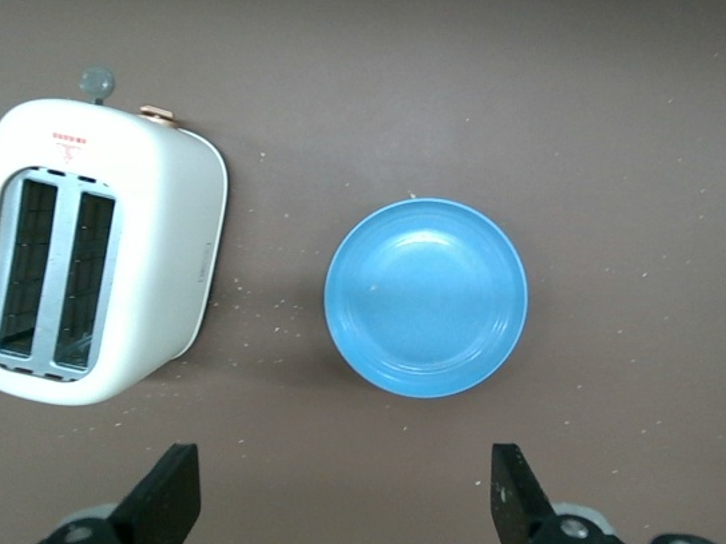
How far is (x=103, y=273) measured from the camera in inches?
14.48

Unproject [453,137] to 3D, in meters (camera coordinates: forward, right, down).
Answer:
(0.507, 0.090, -0.134)

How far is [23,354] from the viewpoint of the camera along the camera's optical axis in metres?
0.383

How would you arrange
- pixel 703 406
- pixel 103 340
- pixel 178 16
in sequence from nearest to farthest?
1. pixel 103 340
2. pixel 178 16
3. pixel 703 406

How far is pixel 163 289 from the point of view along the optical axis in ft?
1.330

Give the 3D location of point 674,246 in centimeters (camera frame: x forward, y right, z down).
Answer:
(51.4, 31.7, -2.6)

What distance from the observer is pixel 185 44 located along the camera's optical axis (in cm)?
50.3

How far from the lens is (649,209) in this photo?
51.0cm

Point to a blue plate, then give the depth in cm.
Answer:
(425, 296), 51.9 cm

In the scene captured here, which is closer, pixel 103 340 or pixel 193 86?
pixel 103 340

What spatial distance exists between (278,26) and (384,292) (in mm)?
280

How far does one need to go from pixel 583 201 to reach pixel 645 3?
0.654ft

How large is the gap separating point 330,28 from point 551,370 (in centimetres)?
41.0

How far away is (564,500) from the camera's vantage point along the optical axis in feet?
1.804

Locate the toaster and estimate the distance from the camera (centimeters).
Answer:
(88, 249), 38.6 centimeters

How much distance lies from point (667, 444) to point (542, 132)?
13.95 inches

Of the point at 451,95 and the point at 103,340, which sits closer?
the point at 103,340

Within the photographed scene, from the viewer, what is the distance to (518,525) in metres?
0.119

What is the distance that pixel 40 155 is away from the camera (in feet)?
1.183
